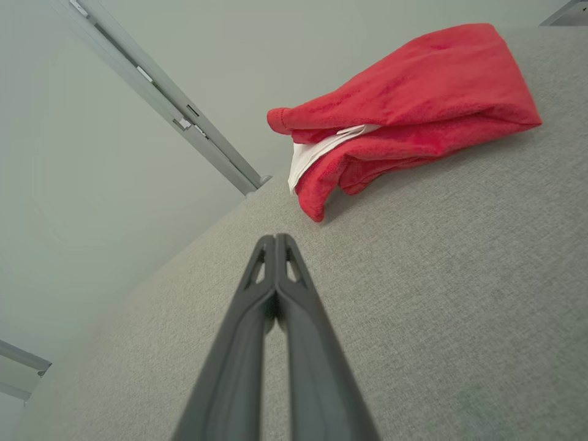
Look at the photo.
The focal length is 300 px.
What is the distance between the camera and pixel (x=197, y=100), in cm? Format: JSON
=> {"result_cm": 66.5}
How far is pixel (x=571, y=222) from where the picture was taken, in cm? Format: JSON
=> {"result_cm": 17.6}
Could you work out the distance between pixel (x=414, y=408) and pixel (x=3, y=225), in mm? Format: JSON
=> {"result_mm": 964}
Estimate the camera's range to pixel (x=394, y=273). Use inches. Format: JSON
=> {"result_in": 8.6}
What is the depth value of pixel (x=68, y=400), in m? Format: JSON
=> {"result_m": 0.397}
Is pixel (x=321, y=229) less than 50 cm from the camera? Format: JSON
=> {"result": true}
